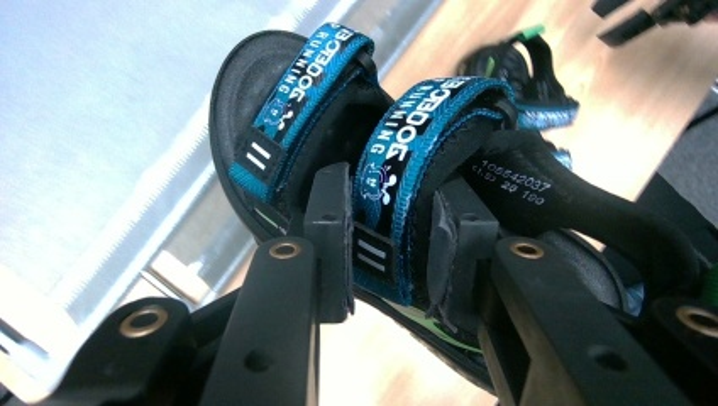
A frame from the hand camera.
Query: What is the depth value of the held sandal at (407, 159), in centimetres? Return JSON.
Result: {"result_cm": 9.6}
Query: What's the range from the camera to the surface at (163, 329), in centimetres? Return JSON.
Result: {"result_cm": 6.0}
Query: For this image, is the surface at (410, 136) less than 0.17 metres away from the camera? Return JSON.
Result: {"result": true}
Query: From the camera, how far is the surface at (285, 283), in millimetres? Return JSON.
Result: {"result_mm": 69}
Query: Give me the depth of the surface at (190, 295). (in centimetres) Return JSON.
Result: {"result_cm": 37.6}
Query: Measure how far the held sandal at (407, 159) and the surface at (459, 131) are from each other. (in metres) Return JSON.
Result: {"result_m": 0.020}
